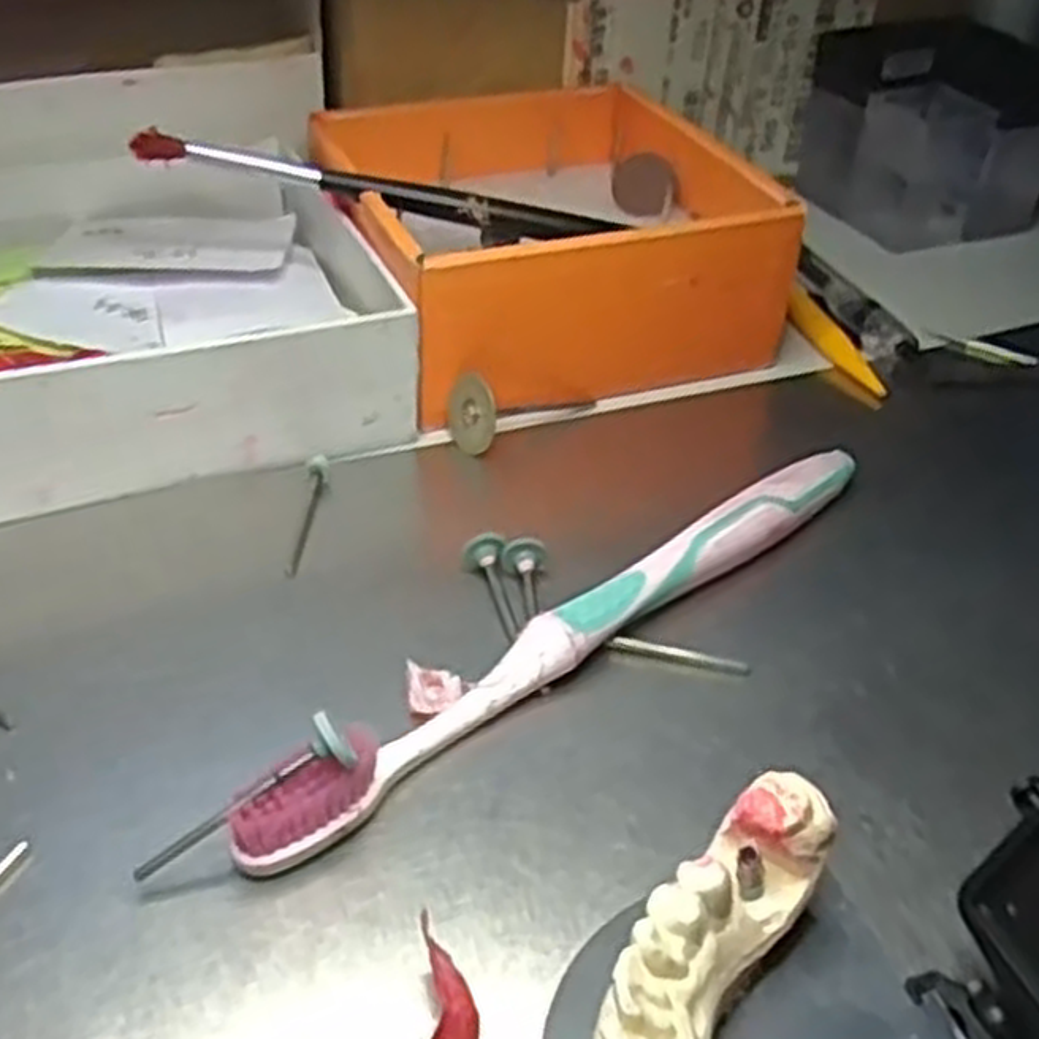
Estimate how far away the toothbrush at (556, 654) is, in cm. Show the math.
Edges: (233, 862), (839, 449)
Physical size parallel to the image plane ≈ 15.8 cm
Size in pixels = √((839 − 233)² + (862 − 449)²) = 733 px
Focal length ≈ 1150 px
Distance = focal length × physical size / size in pixels = 1150 × 15.8 / 733 = 24.8 cm
